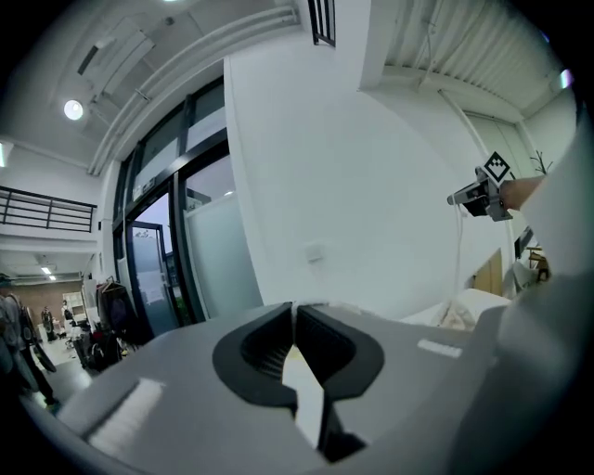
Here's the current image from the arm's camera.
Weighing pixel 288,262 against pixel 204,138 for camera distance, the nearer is pixel 288,262.
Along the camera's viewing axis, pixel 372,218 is 0.759 metres out.
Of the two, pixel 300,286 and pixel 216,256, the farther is pixel 216,256.
